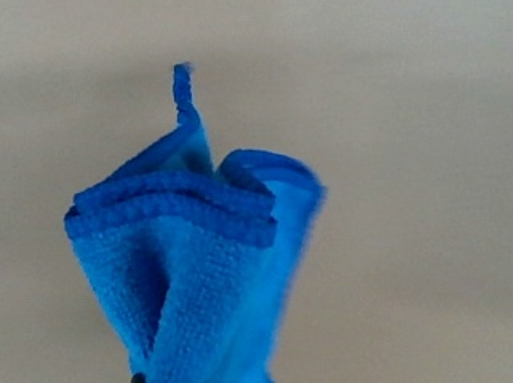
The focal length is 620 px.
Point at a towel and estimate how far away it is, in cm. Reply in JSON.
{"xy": [189, 244], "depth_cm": 14.7}
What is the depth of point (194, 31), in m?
0.406
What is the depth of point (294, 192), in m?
0.163
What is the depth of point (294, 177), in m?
0.163
